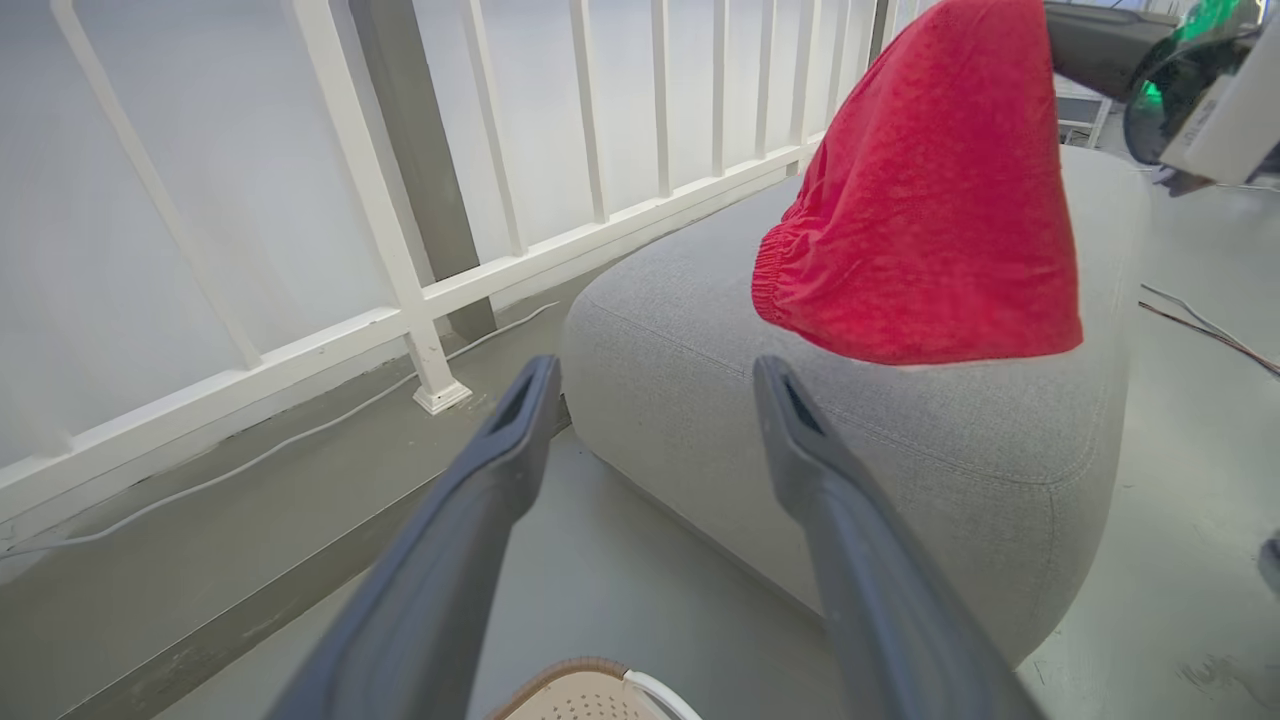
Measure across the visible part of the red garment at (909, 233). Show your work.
Real size ≈ 14.2 cm
Edges: (893, 42), (921, 363)
Size in the image = √((921 - 893)² + (363 - 42)²) = 322 px
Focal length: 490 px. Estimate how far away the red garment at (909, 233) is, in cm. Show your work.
Depth = focal length · real size / size in the image = 490 · 14.2 / 322 = 21.6 cm
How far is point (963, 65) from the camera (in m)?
0.190
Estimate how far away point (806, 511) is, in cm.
7.9
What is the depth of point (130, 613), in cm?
51.6
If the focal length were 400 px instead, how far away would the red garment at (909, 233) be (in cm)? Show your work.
Depth = focal length · real size / size in the image = 400 · 14.2 / 322 = 17.6 cm
